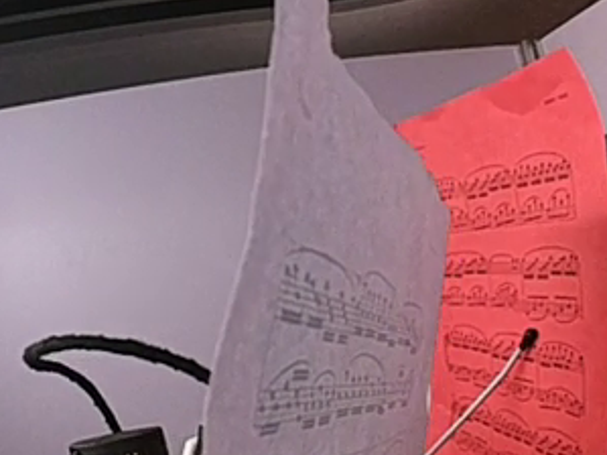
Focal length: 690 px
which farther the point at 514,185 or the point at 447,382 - the point at 447,382
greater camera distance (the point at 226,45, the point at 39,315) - the point at 226,45
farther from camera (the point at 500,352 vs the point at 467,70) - the point at 467,70
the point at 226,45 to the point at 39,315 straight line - 280.1 cm
